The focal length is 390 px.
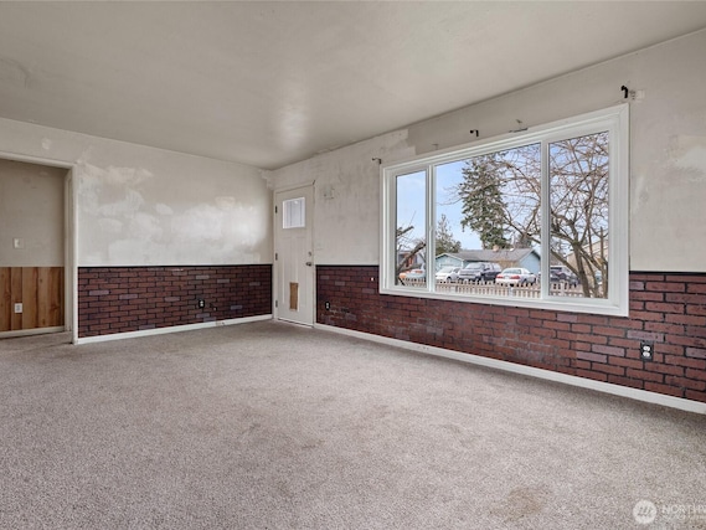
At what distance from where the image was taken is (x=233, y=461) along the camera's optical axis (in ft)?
6.42

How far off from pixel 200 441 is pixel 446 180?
3328mm

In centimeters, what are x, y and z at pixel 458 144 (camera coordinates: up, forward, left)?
(122, 395, -107)

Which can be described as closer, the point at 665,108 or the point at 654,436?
the point at 654,436

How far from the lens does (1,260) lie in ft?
16.5

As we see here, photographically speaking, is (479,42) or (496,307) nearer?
(479,42)

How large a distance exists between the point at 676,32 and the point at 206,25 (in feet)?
10.2

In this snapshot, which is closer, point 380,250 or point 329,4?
point 329,4

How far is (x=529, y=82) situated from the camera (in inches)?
131

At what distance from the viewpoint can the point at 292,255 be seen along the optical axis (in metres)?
6.19

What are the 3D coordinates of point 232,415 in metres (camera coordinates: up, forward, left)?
(-0.98, 2.53, 0.79)

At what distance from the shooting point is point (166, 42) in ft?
8.82

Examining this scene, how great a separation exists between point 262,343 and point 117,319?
1927 mm

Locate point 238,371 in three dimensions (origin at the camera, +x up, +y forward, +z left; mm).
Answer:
(-964, 3507, 1032)

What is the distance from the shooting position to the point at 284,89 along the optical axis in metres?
3.45

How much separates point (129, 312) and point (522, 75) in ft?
16.8

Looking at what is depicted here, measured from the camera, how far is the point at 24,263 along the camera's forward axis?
520 cm

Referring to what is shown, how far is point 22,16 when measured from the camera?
241cm

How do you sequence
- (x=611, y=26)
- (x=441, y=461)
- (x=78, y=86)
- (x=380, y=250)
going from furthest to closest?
(x=380, y=250)
(x=78, y=86)
(x=611, y=26)
(x=441, y=461)

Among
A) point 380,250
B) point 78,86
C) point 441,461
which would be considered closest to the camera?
point 441,461

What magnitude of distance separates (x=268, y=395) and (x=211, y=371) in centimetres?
88

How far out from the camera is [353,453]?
2.04 meters

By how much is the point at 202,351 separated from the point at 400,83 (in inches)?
132
